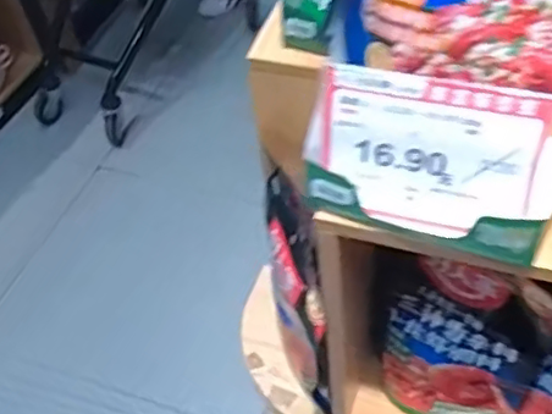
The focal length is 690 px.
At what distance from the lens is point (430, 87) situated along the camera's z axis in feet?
1.414

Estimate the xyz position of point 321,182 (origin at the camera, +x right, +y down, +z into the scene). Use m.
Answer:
(0.031, -0.017, 0.475)

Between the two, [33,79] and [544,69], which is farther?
[33,79]

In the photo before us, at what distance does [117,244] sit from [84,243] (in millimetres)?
107

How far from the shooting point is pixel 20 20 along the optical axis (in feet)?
8.076

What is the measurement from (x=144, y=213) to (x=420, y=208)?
1889 millimetres

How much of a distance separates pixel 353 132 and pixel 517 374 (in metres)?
0.342

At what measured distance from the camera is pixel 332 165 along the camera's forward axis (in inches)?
18.89

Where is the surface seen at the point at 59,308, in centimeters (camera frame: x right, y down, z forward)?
(-60.8, 28.4, 197.4)

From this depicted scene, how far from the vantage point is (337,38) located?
0.525 m

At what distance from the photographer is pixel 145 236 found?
226.8cm

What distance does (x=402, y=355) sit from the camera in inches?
29.09

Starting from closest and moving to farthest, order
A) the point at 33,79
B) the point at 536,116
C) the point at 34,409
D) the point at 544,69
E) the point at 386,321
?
the point at 536,116
the point at 544,69
the point at 386,321
the point at 34,409
the point at 33,79

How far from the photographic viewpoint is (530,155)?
1.412 feet

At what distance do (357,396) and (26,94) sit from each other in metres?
2.061

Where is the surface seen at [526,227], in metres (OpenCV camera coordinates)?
(0.154, 0.013, 0.421)

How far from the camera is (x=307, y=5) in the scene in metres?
0.678

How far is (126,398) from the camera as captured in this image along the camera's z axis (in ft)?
5.881

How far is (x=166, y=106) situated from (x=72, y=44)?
1.607 ft

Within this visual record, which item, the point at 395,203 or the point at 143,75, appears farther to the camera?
the point at 143,75

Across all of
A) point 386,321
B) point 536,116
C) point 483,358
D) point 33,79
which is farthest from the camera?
point 33,79

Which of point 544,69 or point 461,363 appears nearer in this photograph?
point 544,69

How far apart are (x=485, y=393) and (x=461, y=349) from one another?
0.068 m
